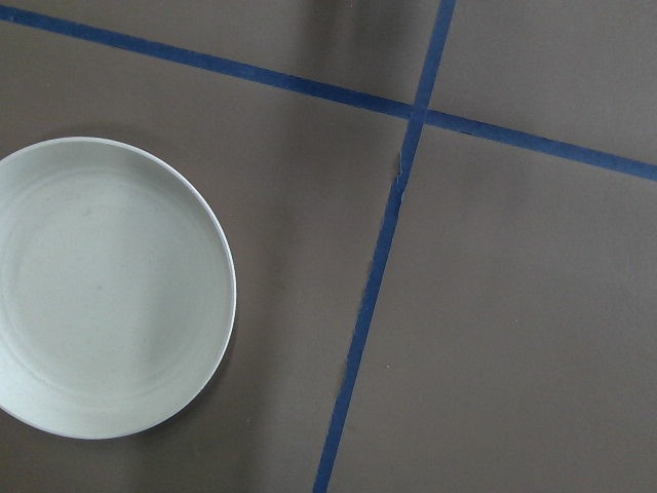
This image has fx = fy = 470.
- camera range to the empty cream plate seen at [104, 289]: 33.9cm
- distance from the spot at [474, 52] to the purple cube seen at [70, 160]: No purple cube in this image
